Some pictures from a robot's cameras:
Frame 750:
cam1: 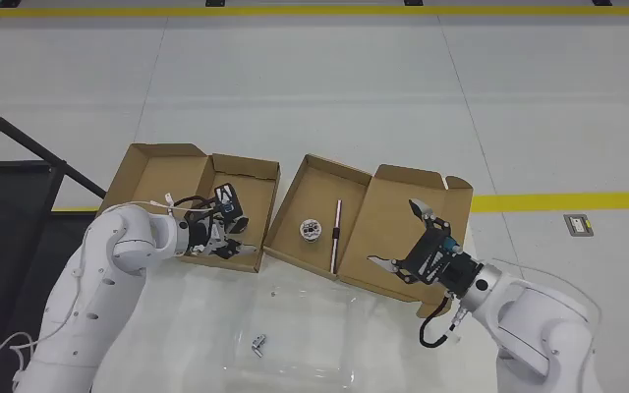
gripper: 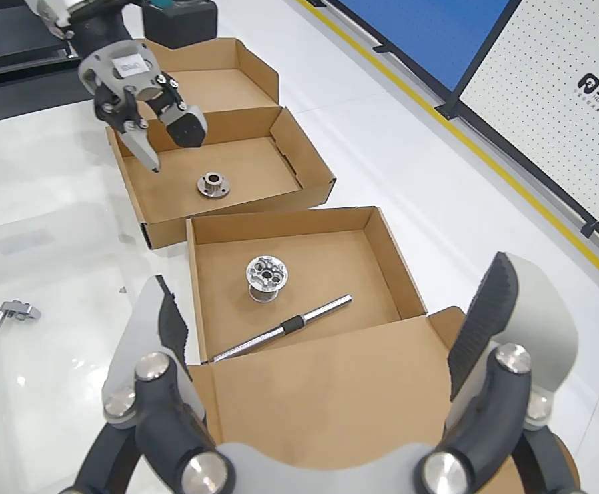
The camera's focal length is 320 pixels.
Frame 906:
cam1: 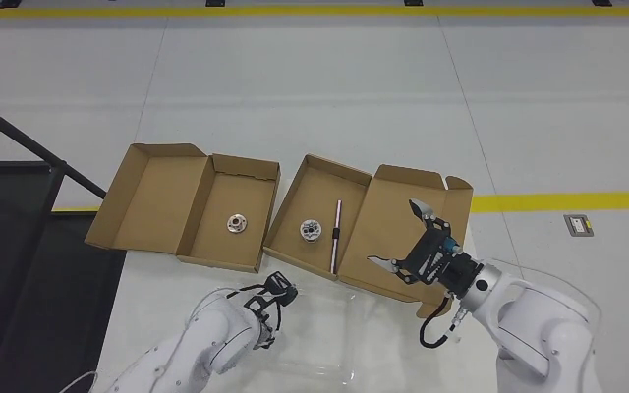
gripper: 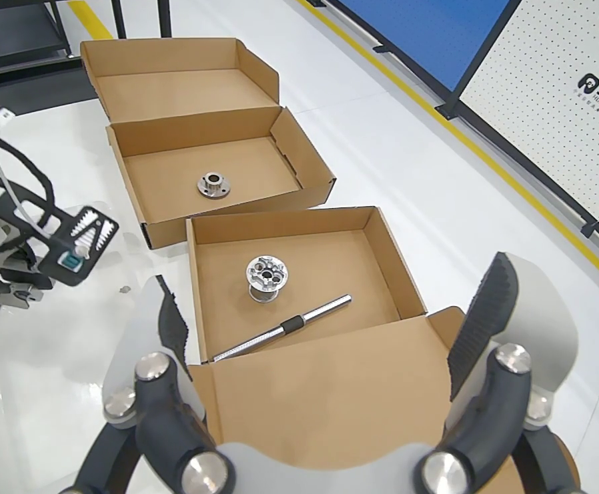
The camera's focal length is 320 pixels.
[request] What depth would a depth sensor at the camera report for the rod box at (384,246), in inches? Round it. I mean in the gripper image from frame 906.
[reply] about 21 in
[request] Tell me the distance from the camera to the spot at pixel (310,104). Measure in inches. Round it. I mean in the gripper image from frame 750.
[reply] about 55 in
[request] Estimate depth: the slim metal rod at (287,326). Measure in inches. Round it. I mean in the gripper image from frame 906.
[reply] about 18 in
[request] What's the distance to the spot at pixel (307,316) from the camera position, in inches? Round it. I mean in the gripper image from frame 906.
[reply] about 19 in
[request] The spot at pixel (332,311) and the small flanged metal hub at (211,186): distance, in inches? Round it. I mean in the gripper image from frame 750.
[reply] about 11 in
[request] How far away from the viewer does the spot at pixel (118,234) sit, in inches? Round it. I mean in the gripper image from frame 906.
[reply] about 20 in
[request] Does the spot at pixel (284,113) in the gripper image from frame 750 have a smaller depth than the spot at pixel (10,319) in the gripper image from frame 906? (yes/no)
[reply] no
